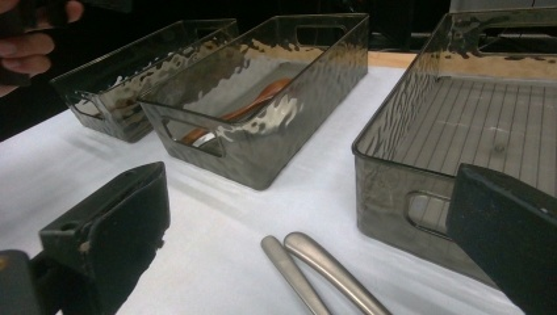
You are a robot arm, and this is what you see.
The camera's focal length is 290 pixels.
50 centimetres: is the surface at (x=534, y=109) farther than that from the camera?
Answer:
no
